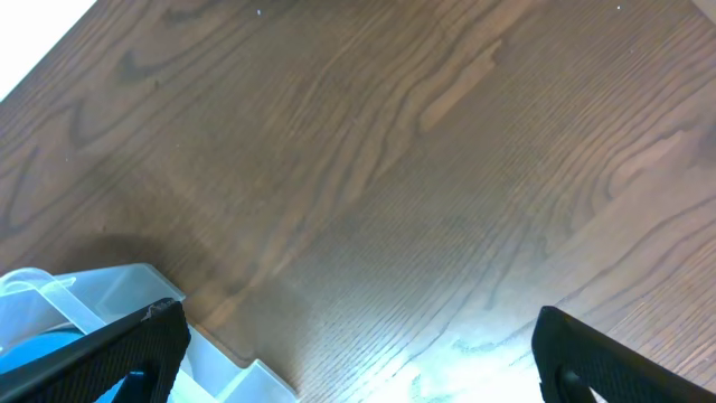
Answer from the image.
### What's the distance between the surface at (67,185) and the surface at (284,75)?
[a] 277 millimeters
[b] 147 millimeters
[a] 277 millimeters

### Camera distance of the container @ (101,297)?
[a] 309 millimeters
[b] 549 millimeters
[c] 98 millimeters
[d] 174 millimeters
[a] 309 millimeters

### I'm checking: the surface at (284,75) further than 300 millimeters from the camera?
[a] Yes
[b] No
[a] Yes

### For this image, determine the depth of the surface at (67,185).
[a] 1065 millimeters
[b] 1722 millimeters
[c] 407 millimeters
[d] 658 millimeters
[c] 407 millimeters

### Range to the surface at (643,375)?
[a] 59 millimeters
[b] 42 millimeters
[a] 59 millimeters

